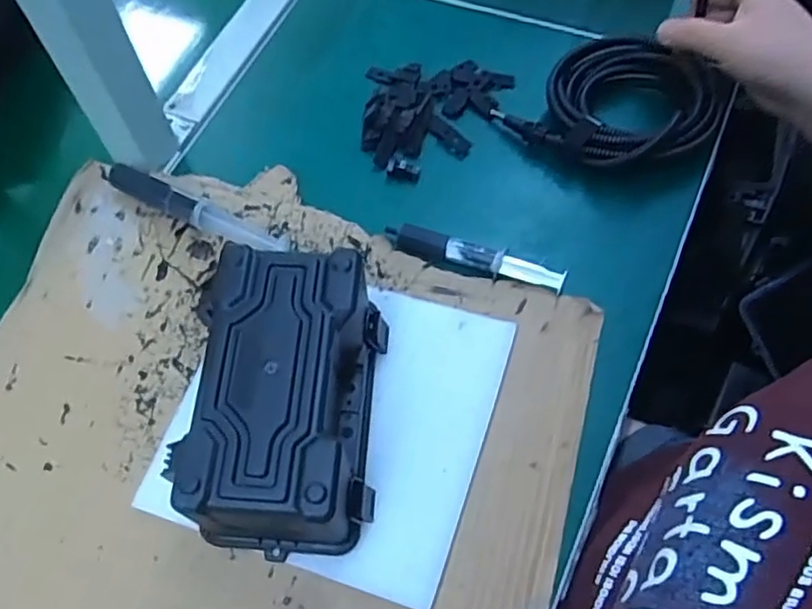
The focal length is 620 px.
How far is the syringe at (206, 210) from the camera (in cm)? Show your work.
Opposite edges: (109, 166), (280, 251)
Real span ≈ 14.6 cm
Apparent span = √((280 - 109)² + (251 - 166)²) = 191 px
Depth = focal length · real span / apparent span = 620 · 14.6 / 191 = 47.4 cm
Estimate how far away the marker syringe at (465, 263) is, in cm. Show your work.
Opposite edges: (387, 235), (563, 288)
Real span ≈ 13.6 cm
Apparent span = √((563 - 387)² + (288 - 235)²) = 184 px
Depth = focal length · real span / apparent span = 620 · 13.6 / 184 = 45.8 cm
